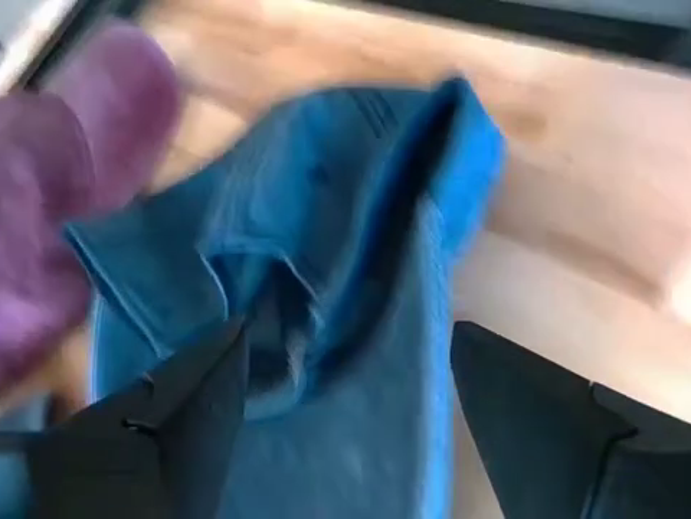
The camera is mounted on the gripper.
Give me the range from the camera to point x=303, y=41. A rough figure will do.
About 29 cm.
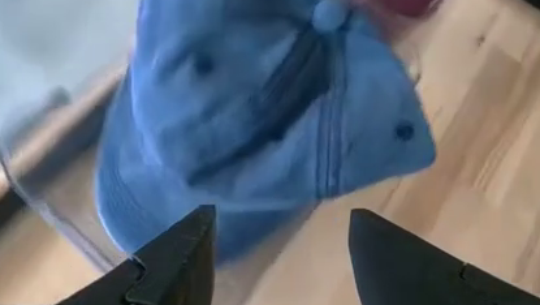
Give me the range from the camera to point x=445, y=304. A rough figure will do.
About 7 cm.
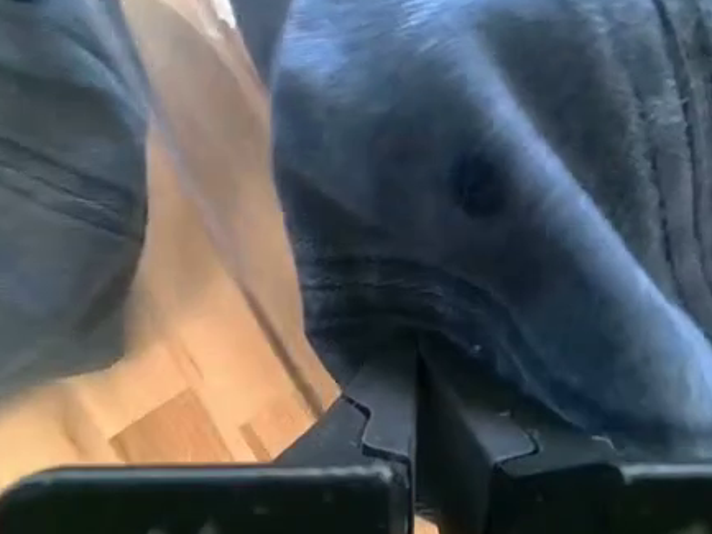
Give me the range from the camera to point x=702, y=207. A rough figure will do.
About 10 cm.
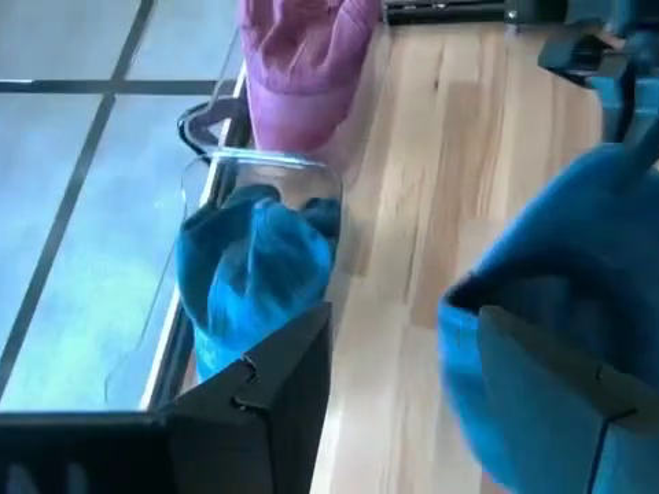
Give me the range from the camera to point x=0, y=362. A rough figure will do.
About 169 cm.
